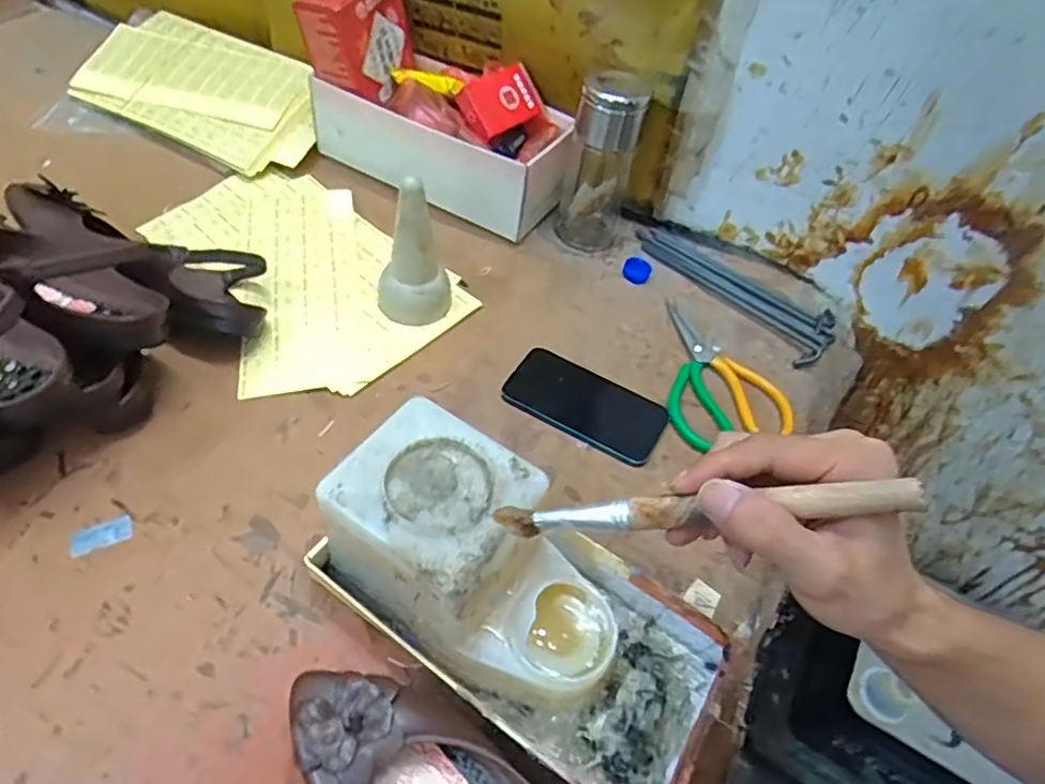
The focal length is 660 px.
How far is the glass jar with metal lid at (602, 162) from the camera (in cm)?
68.9
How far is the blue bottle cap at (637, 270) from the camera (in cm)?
71.1
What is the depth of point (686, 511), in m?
0.293
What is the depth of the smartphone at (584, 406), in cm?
58.9
